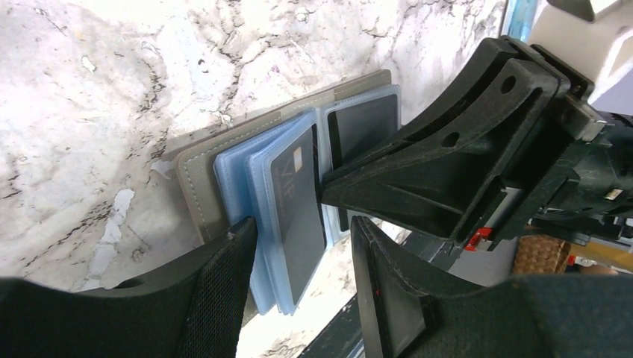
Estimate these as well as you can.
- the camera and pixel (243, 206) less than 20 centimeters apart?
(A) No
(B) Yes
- (B)
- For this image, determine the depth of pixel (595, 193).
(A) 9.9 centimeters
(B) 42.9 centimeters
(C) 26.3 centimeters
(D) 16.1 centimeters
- (D)
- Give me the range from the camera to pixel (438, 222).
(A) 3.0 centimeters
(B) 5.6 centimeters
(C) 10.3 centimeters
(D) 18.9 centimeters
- (D)
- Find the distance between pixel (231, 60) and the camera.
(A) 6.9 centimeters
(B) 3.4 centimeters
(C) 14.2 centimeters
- (C)
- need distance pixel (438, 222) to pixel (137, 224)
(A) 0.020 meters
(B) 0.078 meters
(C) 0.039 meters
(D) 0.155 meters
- (D)
